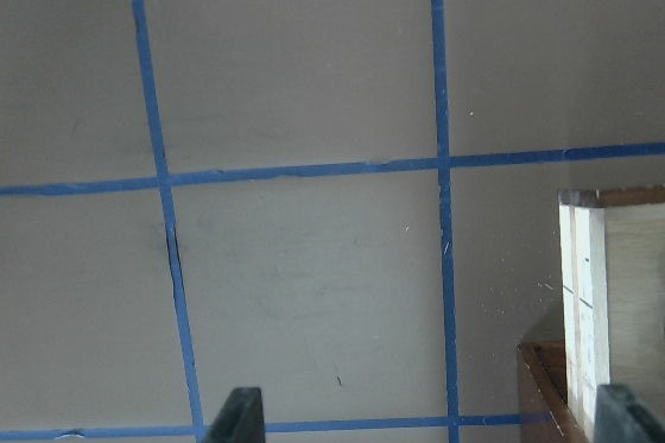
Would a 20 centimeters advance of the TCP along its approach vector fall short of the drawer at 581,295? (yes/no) No
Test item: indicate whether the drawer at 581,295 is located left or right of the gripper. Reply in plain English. Right for the drawer at 581,295.
